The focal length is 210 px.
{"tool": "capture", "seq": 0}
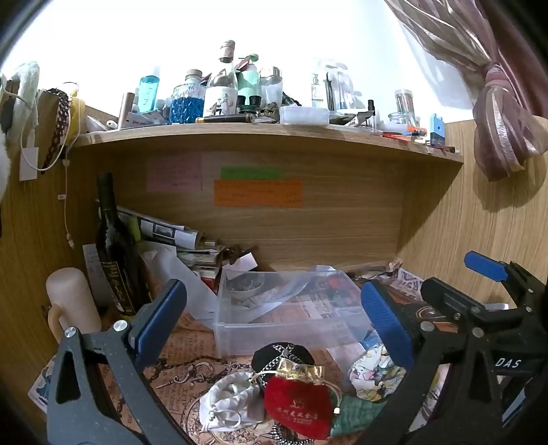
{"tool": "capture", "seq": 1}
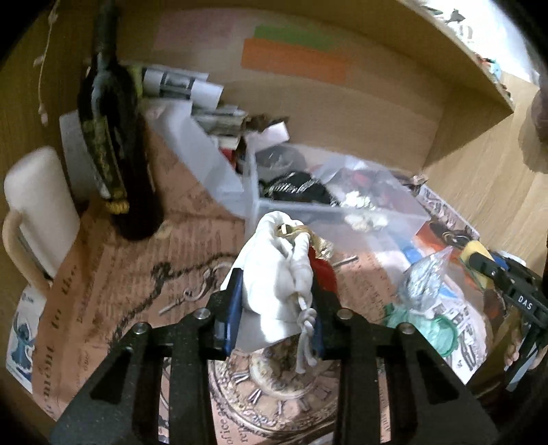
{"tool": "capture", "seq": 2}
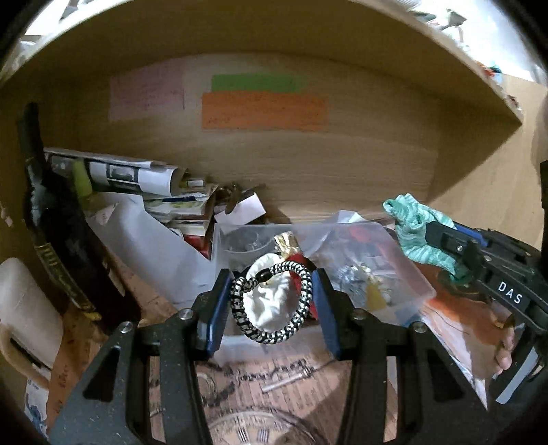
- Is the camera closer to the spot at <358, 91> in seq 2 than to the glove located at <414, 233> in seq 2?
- no
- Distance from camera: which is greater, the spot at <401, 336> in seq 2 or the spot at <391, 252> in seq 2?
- the spot at <391, 252> in seq 2
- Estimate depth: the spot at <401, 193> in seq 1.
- about 30.4 centimeters
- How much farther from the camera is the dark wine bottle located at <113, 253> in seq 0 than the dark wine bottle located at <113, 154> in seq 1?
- 8.8 centimeters
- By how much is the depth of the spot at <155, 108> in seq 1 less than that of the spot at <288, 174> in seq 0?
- 28.4 centimeters
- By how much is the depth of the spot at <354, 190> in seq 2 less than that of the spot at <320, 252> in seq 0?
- 13.7 centimeters
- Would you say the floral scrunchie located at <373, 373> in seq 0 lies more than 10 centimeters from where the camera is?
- yes
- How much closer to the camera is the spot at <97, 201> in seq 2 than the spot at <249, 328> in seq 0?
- 7.4 centimeters
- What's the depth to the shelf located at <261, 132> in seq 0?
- about 25.4 centimeters
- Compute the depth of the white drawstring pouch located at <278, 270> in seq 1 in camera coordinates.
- about 10.7 centimeters
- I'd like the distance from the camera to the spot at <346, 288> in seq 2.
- about 20.9 centimeters
